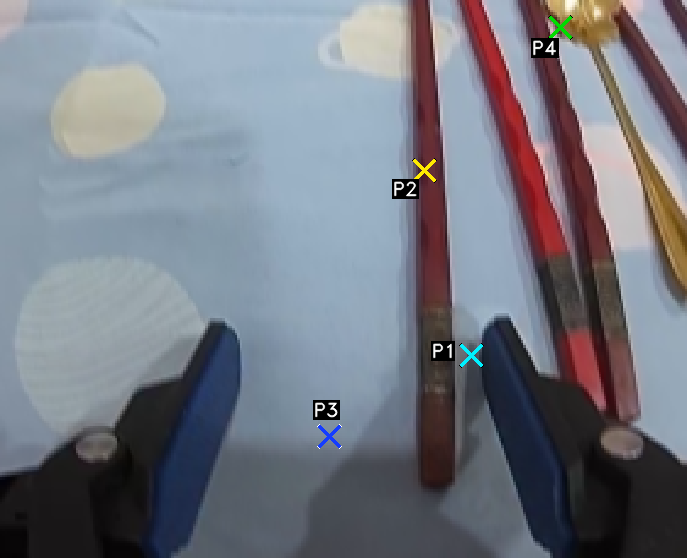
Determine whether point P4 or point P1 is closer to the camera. Point P1
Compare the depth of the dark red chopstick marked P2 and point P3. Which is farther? The dark red chopstick marked P2
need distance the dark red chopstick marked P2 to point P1 About 4.9 cm
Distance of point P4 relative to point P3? About 14.5 cm
